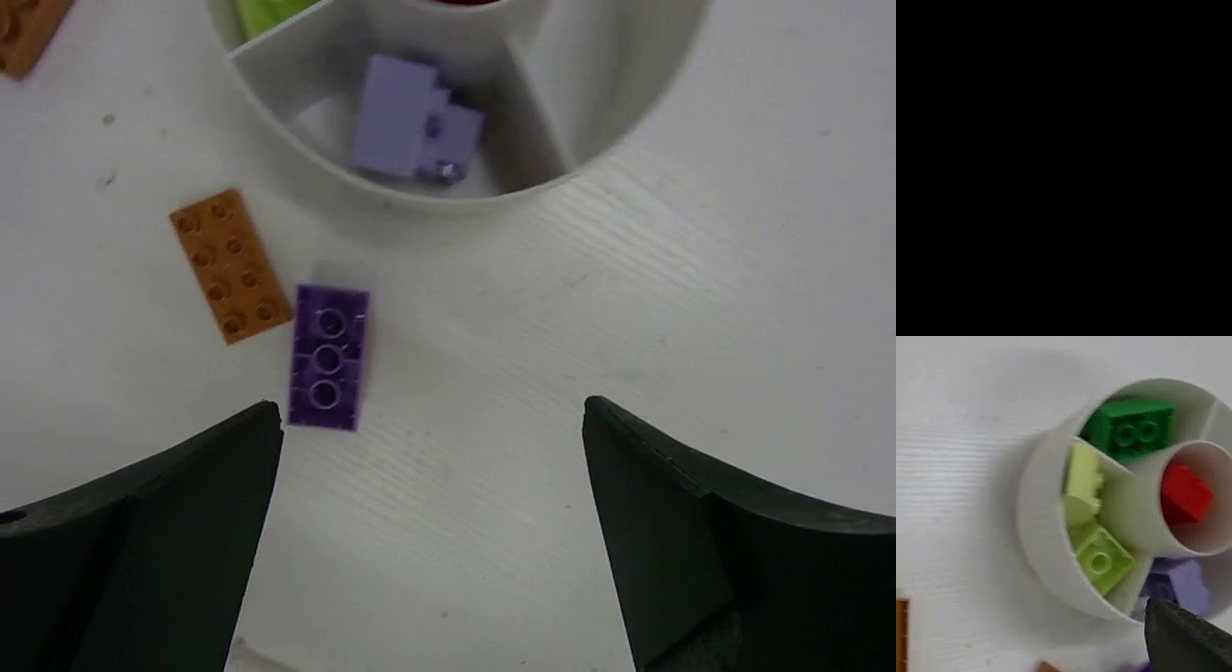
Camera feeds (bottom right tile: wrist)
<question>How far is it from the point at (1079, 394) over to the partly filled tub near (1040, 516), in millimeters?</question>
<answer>140</answer>
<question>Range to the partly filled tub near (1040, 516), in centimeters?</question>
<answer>28.8</answer>
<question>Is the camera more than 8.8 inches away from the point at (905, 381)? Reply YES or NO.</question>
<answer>YES</answer>
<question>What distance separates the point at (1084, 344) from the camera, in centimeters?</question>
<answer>40.0</answer>
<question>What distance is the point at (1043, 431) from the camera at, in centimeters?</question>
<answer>37.7</answer>
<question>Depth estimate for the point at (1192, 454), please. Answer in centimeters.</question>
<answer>29.5</answer>
